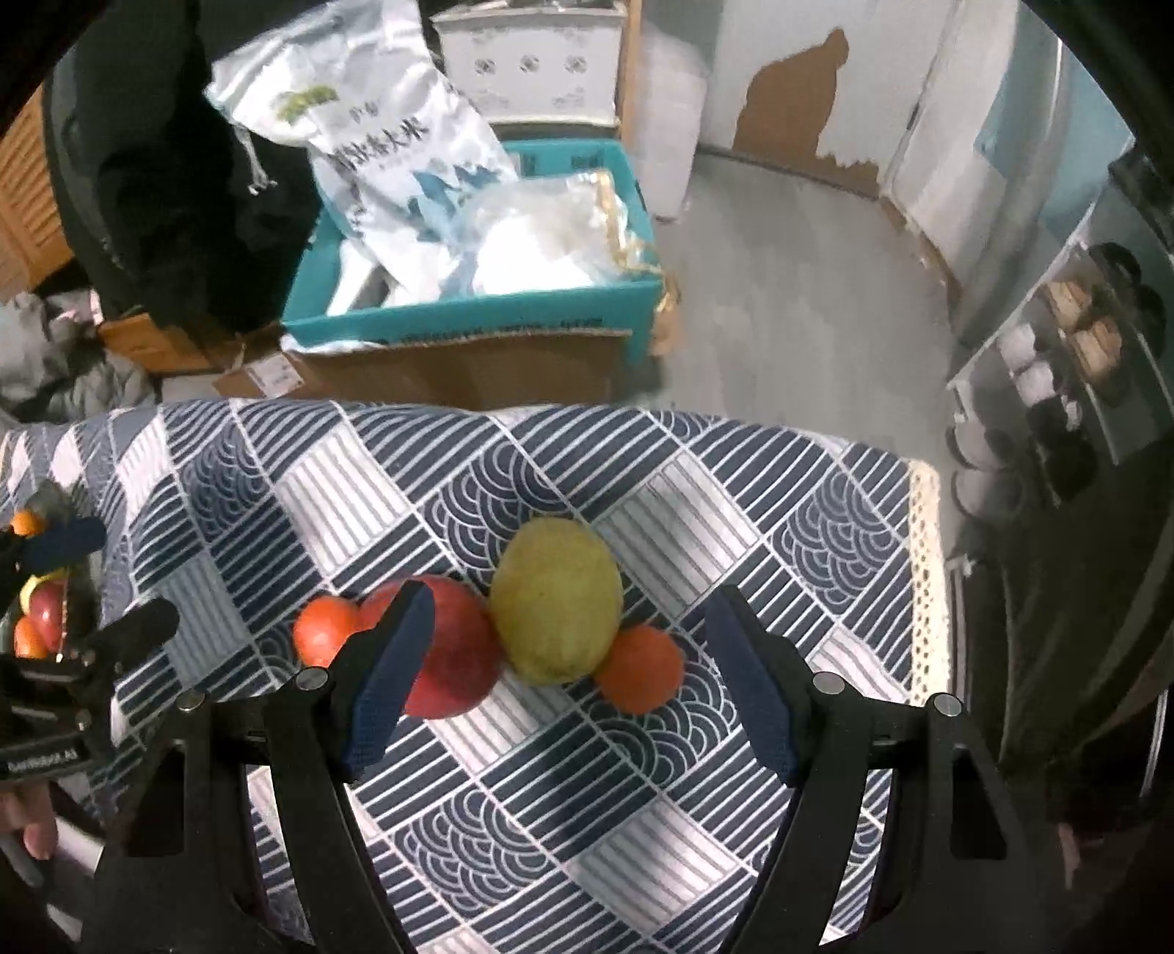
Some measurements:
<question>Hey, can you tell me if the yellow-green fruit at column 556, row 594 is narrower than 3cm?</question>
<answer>No</answer>
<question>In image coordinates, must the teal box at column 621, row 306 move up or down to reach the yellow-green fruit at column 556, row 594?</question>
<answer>Down</answer>
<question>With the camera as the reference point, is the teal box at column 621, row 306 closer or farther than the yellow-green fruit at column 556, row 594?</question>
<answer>Farther</answer>
